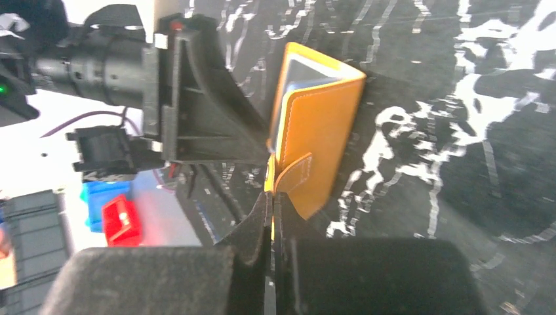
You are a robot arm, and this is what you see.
how far away is pixel (76, 150) from the camera in this shot
Answer in a sentence.
The z-distance from the camera to pixel (76, 150) is 40.0 cm.
What is the distance between the camera and pixel (142, 42)? Answer in a sentence.
The camera is separated from pixel (142, 42) by 21.4 cm.
Camera distance of pixel (417, 125)? Answer in a sentence.
Pixel (417, 125) has a depth from the camera of 17.5 cm.
Range to pixel (299, 67)? Answer in a sentence.
Relative to the camera, pixel (299, 67) sits at a depth of 22.4 cm.
From the camera, how far is pixel (138, 88)? Answer in a sentence.
Pixel (138, 88) has a depth from the camera of 21.3 cm.
In three-dimensional space, how far apart are pixel (417, 125) and pixel (277, 35)? Answer in a sentence.
Pixel (417, 125) and pixel (277, 35) are 15.1 cm apart.
So is pixel (277, 35) further from the camera than 50 cm, would you say? Return a boolean.
False
Find the depth of pixel (259, 71). Answer in a sentence.
The camera is separated from pixel (259, 71) by 28.6 cm.
